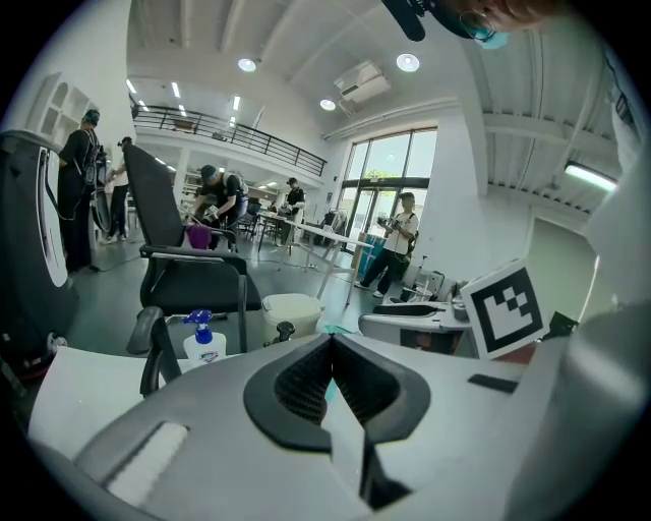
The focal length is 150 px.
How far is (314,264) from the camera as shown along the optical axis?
2.91 m

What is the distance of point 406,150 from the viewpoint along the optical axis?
3647 millimetres

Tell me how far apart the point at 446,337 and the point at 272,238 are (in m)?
4.40

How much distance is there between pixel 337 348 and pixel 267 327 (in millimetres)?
645

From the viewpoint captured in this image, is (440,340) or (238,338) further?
(238,338)

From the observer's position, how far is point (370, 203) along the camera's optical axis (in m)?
4.62

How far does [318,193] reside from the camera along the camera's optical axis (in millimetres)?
6114

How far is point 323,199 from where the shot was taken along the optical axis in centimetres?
585.9

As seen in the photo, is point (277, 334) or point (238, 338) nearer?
point (277, 334)

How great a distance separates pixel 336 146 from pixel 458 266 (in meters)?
6.01

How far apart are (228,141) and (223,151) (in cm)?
34.4

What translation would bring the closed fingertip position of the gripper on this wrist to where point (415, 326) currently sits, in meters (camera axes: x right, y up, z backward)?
(0.079, -0.013, -0.021)

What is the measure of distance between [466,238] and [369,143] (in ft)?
14.45

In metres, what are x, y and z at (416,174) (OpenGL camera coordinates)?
(2.396, 2.259, -3.474)

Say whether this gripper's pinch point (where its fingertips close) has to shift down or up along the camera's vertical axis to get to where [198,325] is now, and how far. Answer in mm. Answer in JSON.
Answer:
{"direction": "down", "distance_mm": 57}

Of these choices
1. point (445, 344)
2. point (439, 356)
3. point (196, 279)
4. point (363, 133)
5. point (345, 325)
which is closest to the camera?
point (439, 356)

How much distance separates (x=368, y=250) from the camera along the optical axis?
3.24m

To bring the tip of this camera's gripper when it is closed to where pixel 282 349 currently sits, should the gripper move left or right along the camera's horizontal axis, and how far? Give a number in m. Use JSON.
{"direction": "left", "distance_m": 0.033}

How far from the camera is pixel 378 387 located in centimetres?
6.1

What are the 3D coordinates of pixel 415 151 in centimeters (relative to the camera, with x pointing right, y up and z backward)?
(248.8, 303.4, -344.8)

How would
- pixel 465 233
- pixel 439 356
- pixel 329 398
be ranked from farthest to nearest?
1. pixel 465 233
2. pixel 329 398
3. pixel 439 356

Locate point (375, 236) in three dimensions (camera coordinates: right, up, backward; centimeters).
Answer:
(102.5, 46.5, -312.3)

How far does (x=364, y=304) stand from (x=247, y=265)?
5.609 feet

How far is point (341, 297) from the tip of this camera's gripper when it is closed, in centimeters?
186.9

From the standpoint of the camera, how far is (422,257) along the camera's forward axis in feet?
10.27

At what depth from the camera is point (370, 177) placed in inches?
181.54

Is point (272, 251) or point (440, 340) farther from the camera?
point (272, 251)
